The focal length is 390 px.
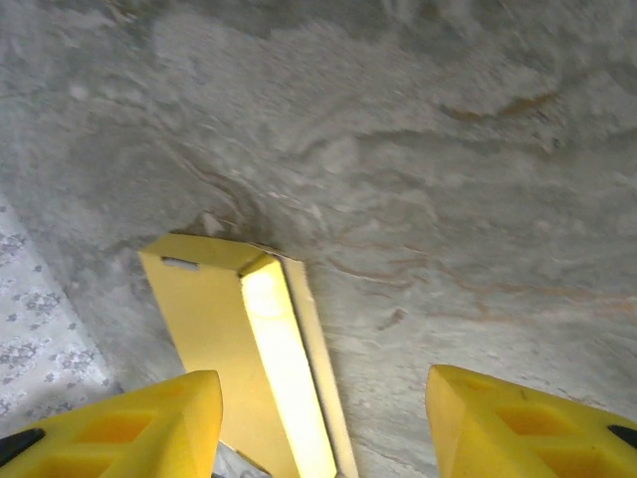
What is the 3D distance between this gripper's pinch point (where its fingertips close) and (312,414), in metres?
0.210

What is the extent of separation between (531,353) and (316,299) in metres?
0.123

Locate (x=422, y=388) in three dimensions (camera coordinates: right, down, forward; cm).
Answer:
(5.8, 8.4, 21.8)

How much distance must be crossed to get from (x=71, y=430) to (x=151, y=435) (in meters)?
0.014

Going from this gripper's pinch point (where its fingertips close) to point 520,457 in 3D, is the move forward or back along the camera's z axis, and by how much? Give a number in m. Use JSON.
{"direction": "back", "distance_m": 0.038}

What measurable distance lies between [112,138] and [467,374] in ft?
1.113

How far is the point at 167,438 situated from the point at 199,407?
0.015 metres

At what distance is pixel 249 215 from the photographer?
0.253 metres

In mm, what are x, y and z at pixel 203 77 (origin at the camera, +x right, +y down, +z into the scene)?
(-68, -95, 226)

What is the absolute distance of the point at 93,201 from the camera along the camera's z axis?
0.412m

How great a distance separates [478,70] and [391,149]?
0.047 m

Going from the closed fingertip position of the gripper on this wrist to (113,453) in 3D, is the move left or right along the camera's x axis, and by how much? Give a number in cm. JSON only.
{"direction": "left", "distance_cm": 3.3}

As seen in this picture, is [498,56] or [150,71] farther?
[150,71]

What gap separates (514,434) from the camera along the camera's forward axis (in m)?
0.061

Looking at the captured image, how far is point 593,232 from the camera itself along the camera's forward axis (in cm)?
13.4

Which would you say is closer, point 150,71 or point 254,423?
point 150,71

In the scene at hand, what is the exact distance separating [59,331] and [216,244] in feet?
1.872

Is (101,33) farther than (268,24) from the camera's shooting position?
Yes

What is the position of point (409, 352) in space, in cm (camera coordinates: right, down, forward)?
(4.9, 6.2, 21.3)

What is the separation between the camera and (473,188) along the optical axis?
0.507ft

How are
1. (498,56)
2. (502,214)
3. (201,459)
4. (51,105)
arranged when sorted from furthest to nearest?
(51,105), (502,214), (498,56), (201,459)

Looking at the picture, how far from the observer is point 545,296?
154mm

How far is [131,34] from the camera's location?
252 millimetres

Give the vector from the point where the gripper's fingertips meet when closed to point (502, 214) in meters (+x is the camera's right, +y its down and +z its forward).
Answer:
(0.070, -0.045, 0.058)

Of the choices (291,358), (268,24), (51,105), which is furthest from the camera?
(51,105)

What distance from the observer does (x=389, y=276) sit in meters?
0.200

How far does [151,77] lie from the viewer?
0.846 feet
